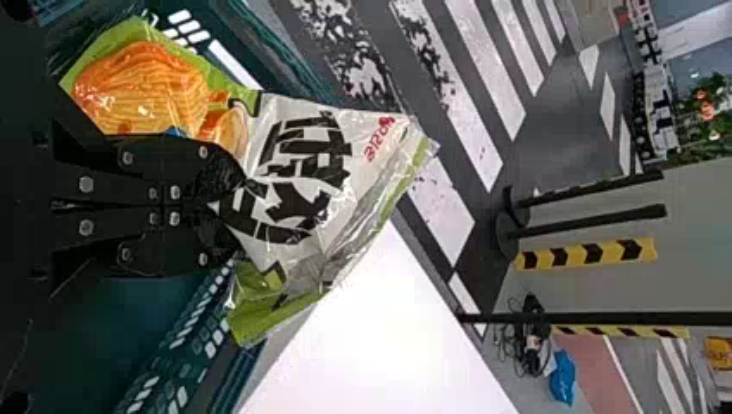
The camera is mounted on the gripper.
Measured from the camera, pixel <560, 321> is 1.61 m away.
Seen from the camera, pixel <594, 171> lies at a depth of 4.79 m.
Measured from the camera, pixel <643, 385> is 4.35 m away.
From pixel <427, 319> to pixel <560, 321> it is 1.31 m.
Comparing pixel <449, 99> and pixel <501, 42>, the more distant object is pixel <501, 42>.
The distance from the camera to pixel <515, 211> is 2.70 m.
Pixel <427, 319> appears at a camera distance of 0.59 m.
